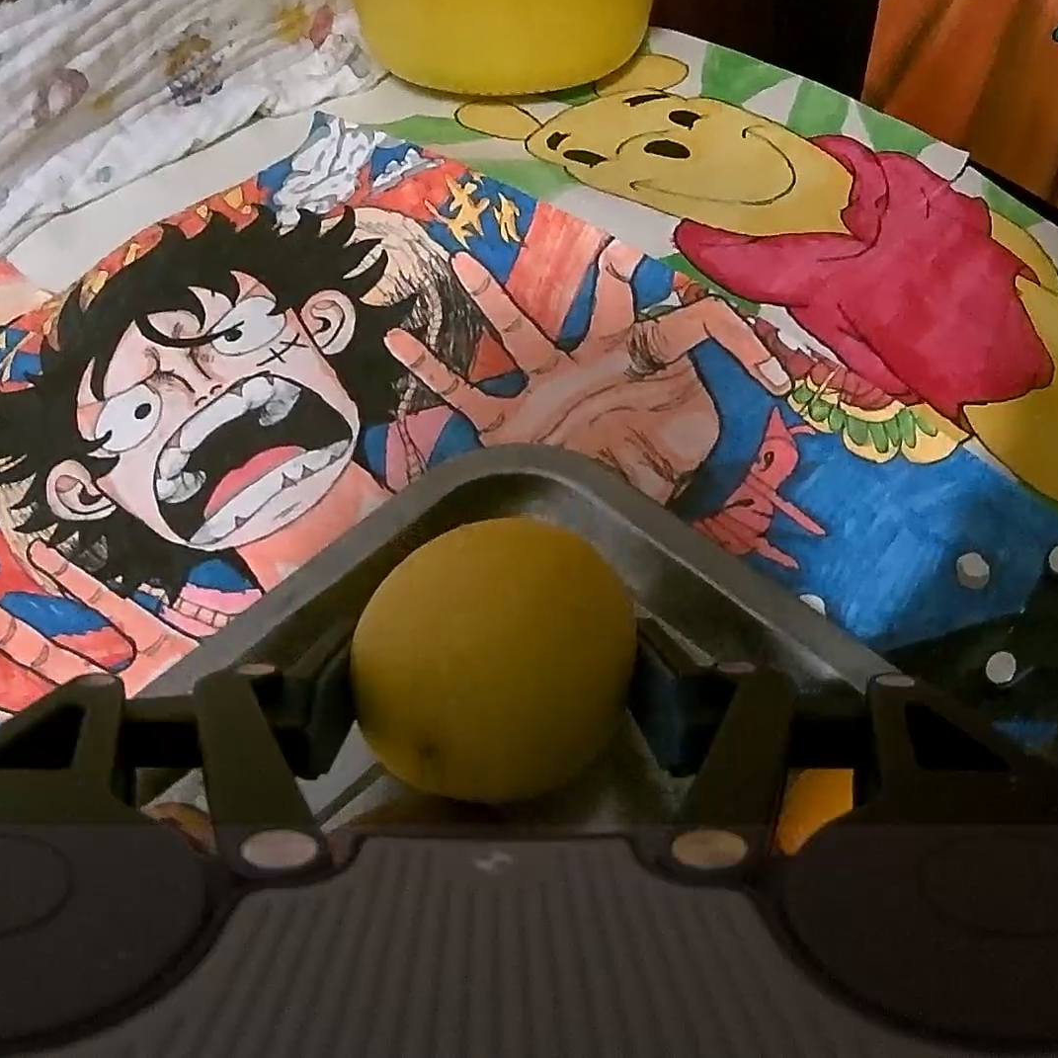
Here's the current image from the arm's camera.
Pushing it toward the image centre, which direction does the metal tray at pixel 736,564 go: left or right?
left

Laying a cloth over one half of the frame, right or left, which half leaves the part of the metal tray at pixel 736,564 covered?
right

